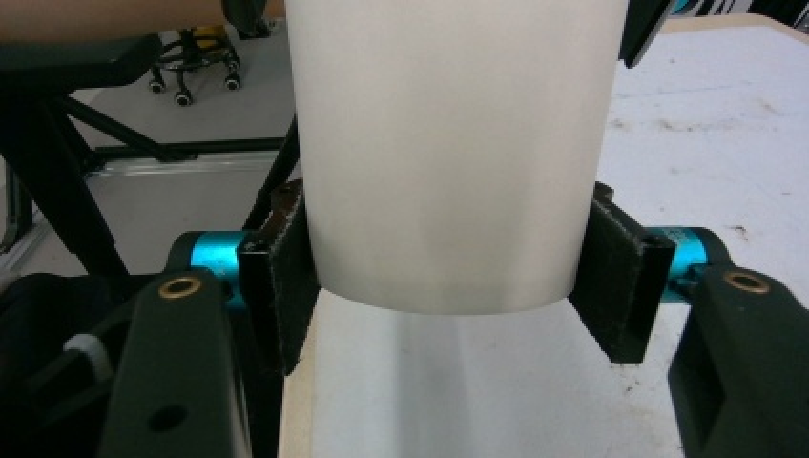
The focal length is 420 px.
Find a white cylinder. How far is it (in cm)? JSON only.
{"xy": [453, 90], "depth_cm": 6.7}
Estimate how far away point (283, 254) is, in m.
0.080
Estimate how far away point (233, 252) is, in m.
0.081
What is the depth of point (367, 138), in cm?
7.3
